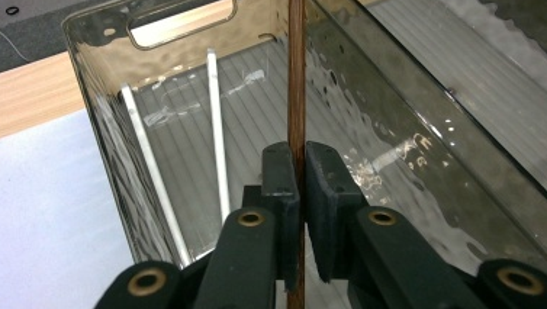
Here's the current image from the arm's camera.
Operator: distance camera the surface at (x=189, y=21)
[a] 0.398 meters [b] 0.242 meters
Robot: b
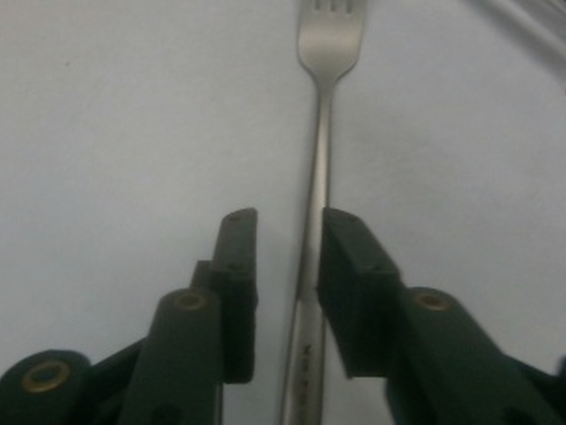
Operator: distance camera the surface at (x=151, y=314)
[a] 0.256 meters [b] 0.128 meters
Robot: b
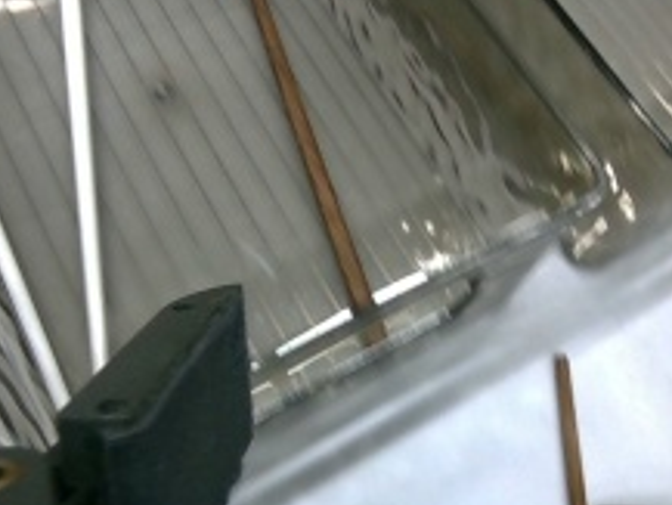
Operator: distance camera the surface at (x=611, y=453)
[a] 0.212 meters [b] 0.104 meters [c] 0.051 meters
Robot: a
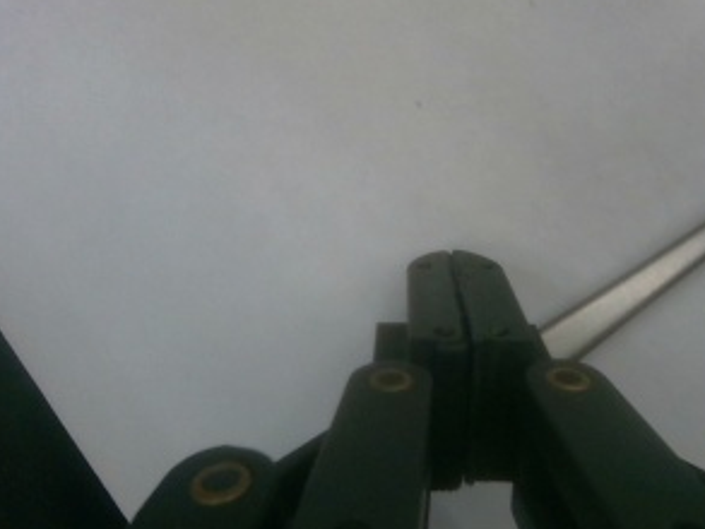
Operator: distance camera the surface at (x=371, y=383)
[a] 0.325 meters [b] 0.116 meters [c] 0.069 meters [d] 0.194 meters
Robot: c
